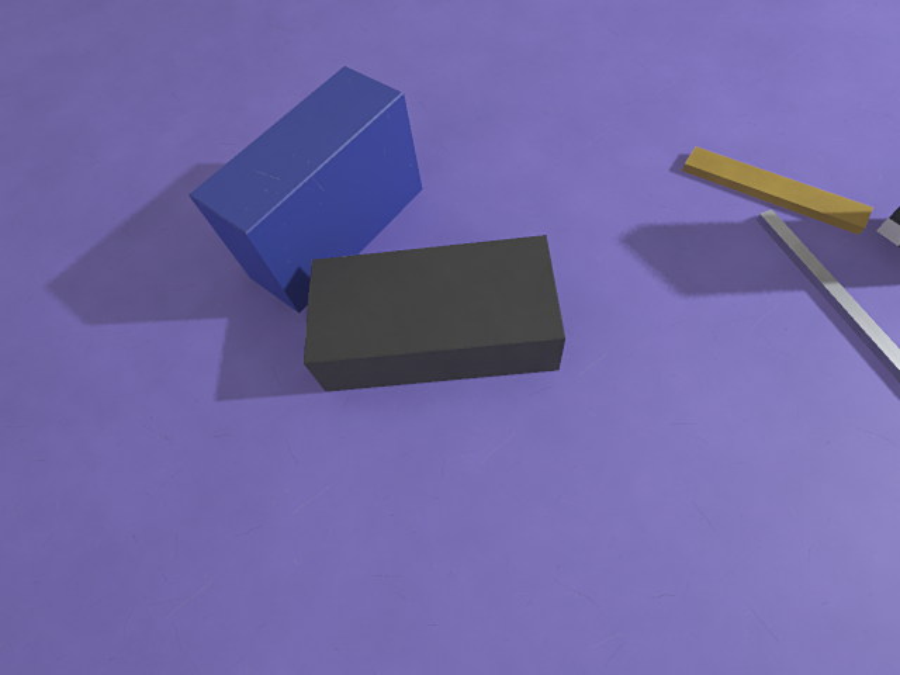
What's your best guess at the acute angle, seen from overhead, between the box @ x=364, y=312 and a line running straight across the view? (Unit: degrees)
3°
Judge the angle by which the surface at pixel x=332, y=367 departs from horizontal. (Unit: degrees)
89°
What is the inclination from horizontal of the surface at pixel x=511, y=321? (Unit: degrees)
0°
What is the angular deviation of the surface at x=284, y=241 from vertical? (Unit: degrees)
0°
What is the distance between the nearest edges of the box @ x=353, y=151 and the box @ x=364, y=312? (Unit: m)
0.007m
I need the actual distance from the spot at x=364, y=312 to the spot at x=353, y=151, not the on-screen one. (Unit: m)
0.091m
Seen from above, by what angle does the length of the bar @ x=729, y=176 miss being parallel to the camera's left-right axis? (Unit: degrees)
34°
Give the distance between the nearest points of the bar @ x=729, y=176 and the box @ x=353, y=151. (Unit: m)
0.176m
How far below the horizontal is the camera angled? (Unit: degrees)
61°
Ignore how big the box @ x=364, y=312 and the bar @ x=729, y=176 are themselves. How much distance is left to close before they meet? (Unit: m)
0.126m
